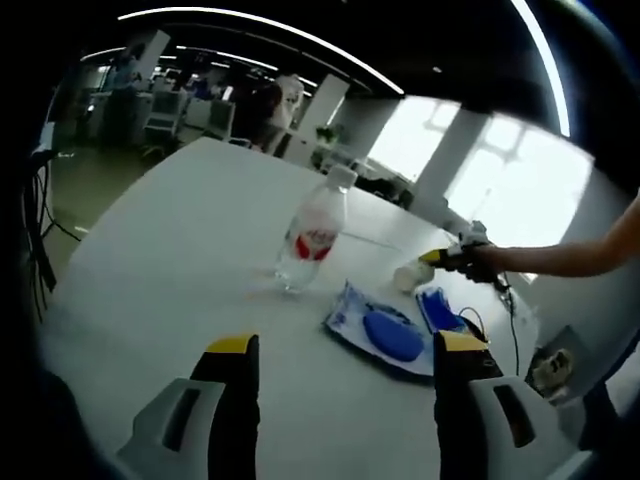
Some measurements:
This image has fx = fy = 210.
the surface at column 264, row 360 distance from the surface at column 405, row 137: 168.5 in
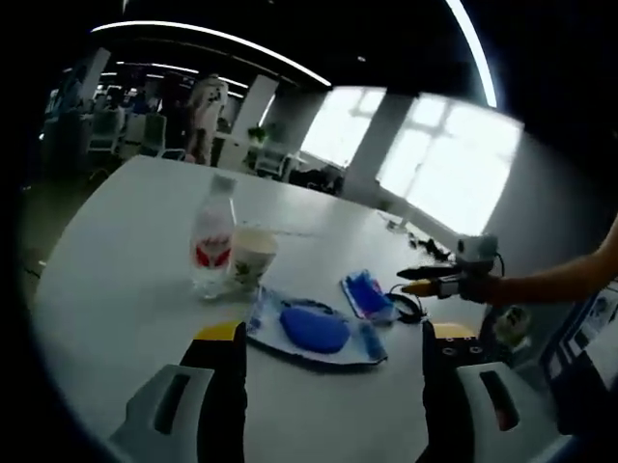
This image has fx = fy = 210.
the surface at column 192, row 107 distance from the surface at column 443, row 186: 128.3 in
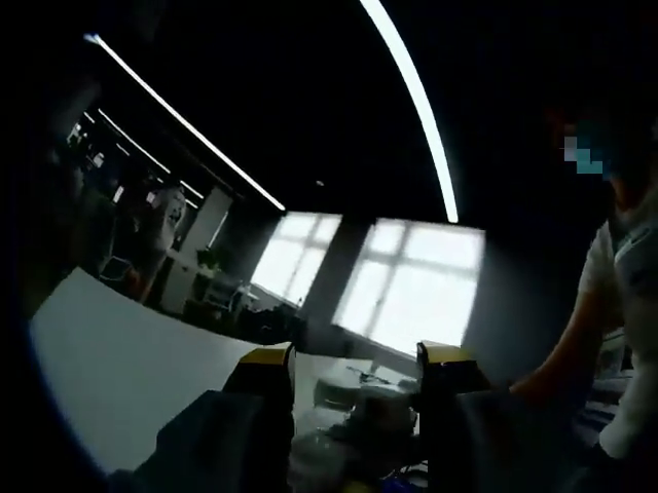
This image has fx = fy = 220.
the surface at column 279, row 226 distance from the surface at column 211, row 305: 97.5 in
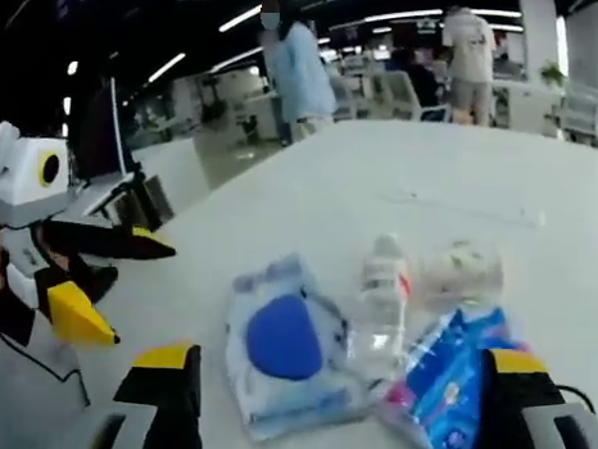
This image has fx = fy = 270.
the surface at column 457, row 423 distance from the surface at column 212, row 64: 239.1 in
